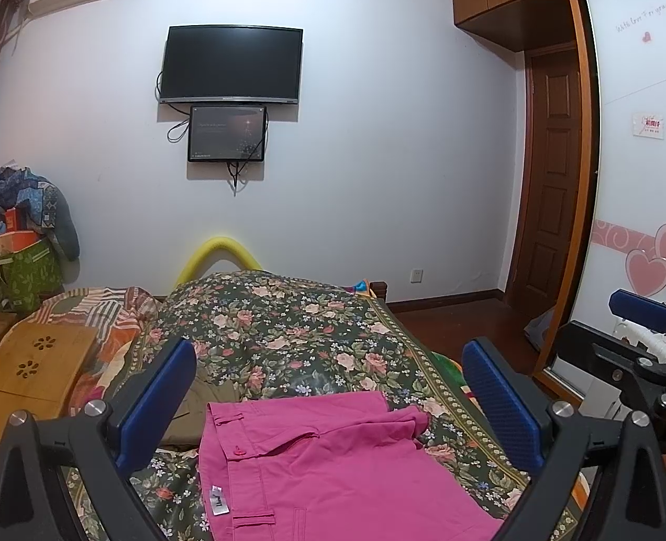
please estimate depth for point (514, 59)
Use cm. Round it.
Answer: 186cm
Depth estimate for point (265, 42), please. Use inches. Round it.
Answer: 53in
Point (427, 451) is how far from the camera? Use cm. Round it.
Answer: 45cm
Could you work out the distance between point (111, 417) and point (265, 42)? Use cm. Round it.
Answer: 178cm
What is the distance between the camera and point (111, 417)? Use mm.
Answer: 65mm
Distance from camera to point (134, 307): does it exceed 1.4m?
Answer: no
